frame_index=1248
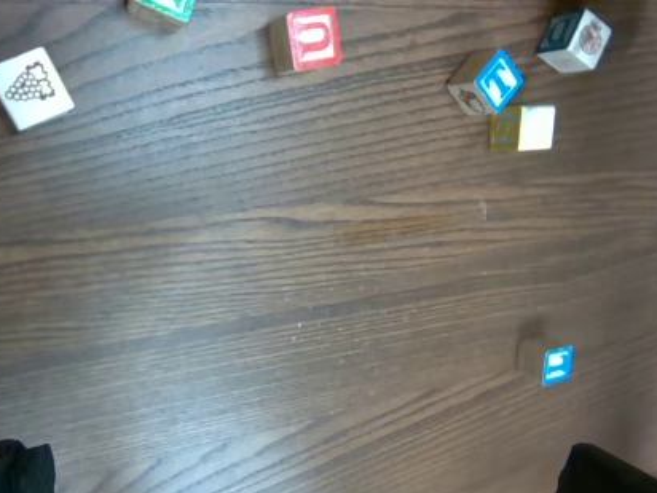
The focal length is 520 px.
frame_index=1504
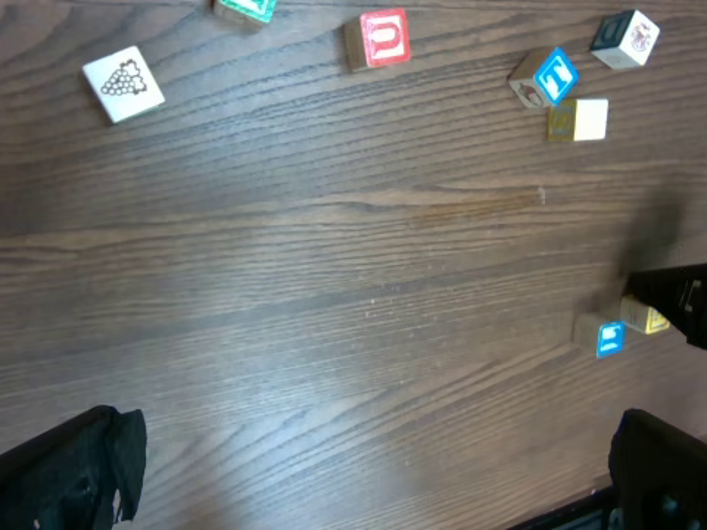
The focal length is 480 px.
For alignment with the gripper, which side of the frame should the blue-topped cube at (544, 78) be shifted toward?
Left.
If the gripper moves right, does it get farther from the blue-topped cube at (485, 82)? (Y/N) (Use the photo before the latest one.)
N.
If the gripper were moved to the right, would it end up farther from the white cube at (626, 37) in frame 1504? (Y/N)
N.
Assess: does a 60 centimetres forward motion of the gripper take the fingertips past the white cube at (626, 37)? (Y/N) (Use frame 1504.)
Y.
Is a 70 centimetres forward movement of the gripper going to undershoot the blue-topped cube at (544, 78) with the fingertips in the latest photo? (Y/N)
N.
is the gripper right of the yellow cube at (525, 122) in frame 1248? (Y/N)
N.
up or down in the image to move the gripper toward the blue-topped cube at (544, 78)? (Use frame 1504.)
Up.
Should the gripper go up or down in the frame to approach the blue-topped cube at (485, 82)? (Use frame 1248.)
Up.
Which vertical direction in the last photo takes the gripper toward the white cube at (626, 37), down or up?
Up.
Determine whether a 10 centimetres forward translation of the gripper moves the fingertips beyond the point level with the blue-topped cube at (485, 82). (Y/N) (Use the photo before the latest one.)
N.
